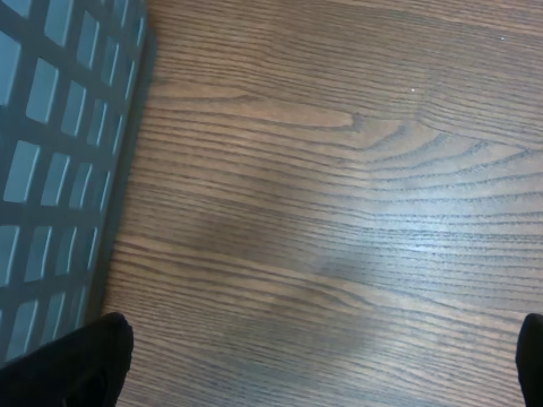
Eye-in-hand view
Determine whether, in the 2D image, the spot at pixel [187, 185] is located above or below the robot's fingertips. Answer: Above.
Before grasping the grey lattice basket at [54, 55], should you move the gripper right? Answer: No.
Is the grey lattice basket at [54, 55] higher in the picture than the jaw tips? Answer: Yes.
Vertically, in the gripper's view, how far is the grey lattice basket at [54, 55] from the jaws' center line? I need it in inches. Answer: 2.4 inches up.
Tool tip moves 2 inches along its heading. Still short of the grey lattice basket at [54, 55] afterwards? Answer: Yes.
